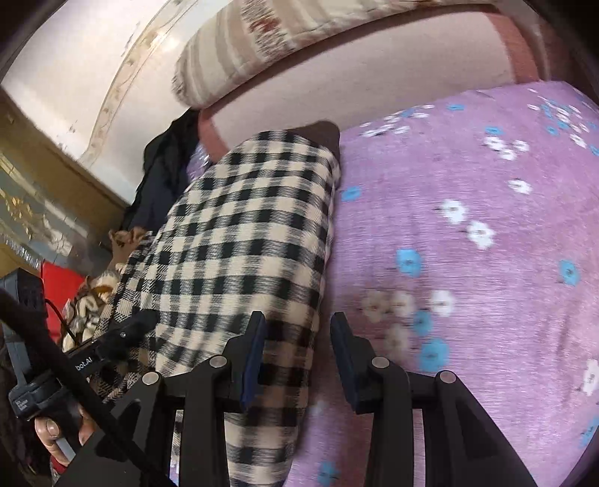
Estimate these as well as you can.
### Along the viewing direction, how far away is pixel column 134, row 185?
Depth: 99 centimetres.

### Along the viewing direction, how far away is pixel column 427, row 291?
Depth: 16 centimetres.

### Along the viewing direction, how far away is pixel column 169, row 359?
Depth: 16 centimetres.

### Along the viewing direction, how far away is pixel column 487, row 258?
Depth: 14 centimetres.

